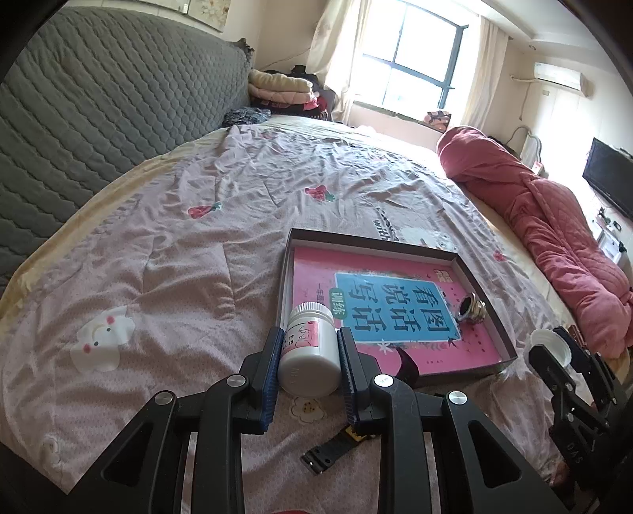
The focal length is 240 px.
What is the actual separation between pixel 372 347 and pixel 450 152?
1069mm

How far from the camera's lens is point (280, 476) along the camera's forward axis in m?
0.140

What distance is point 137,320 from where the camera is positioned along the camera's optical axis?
0.208 meters

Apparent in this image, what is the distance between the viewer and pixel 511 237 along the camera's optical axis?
671 mm

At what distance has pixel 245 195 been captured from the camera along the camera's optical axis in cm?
46.2

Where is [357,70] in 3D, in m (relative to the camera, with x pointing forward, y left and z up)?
(1.945, -0.486, 2.157)

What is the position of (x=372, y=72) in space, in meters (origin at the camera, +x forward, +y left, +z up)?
(2.478, -0.833, 2.751)

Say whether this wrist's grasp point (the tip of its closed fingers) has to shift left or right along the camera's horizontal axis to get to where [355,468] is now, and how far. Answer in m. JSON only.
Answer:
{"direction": "right", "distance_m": 0.037}

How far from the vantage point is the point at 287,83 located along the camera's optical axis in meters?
1.410

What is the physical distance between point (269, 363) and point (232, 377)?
1.6 centimetres

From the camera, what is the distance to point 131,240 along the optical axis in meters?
0.295

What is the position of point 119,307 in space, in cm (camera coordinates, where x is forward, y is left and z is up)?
(21.1, 21.8, -4.1)

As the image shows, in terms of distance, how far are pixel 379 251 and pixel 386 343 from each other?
0.169m

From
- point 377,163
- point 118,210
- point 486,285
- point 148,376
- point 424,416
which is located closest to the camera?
point 424,416

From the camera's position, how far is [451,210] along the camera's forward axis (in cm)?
64.2

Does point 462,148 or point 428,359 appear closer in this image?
point 428,359

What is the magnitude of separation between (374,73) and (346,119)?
3.780 ft

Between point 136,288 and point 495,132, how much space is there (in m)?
3.910

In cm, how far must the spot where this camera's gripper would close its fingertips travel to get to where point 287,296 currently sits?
16.2

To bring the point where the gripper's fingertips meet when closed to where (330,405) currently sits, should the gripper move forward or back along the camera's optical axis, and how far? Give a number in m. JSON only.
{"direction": "forward", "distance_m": 0.073}

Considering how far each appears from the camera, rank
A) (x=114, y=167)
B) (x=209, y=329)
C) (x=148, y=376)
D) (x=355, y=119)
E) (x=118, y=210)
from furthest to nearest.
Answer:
1. (x=355, y=119)
2. (x=114, y=167)
3. (x=118, y=210)
4. (x=209, y=329)
5. (x=148, y=376)

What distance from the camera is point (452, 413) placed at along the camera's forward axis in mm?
58

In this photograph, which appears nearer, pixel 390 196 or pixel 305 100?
pixel 390 196

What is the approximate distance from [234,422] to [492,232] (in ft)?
2.649

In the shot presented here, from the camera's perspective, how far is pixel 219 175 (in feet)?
1.691

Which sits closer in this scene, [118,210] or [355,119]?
[118,210]

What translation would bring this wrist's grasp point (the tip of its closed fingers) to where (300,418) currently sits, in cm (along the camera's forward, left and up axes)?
(5.7, 1.0, -9.6)
